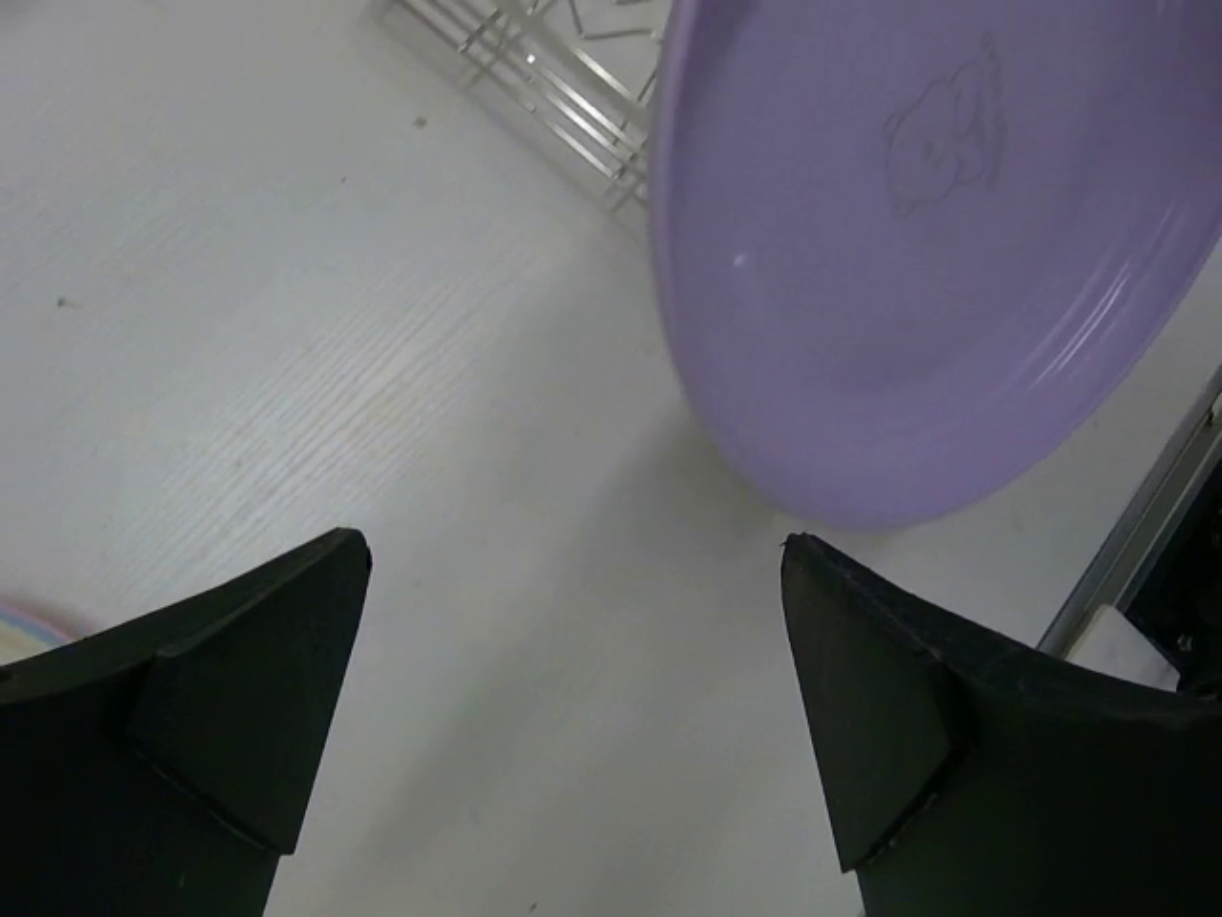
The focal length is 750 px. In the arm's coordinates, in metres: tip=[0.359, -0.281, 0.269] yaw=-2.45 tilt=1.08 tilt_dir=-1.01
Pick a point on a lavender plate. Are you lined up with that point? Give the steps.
Lavender plate: at (936, 214)
Where the gripper would land, going straight down: (480, 583)
Error right in the image ~ 0.100 m
Error up in the image ~ 0.091 m
Image right, in the arm's axes = (cos(yaw), sin(yaw)) = (cos(-2.45), sin(-2.45)) = (-0.770, -0.638)
Image up, in the arm's axes = (-sin(yaw), cos(yaw)) = (0.638, -0.770)
Move = error right * image right + error up * image up = 0.100 * (-0.770, -0.638) + 0.091 * (0.638, -0.770) = (-0.019, -0.134) m
New position = tip + move = (0.359, -0.281) + (-0.019, -0.134) = (0.340, -0.415) m
Distance to move = sqrt((-0.019)**2 + (-0.134)**2) = 0.135 m
Lined up (within 0.02 m)? 0.135 >= 0.02, so no
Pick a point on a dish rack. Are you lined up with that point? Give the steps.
Dish rack: at (575, 62)
Where the gripper would land, going straight down: (480, 583)
Error right in the image ~ 0.045 m
Error up in the image ~ 0.303 m
Image right, in the arm's axes = (cos(yaw), sin(yaw)) = (cos(-2.45), sin(-2.45)) = (-0.770, -0.638)
Image up, in the arm's axes = (-sin(yaw), cos(yaw)) = (0.638, -0.770)
Move = error right * image right + error up * image up = 0.045 * (-0.770, -0.638) + 0.303 * (0.638, -0.770) = (0.159, -0.262) m
New position = tip + move = (0.359, -0.281) + (0.159, -0.262) = (0.518, -0.543) m
Distance to move = sqrt(0.159**2 + (-0.262)**2) = 0.306 m
Lined up (within 0.02 m)? 0.306 >= 0.02, so no
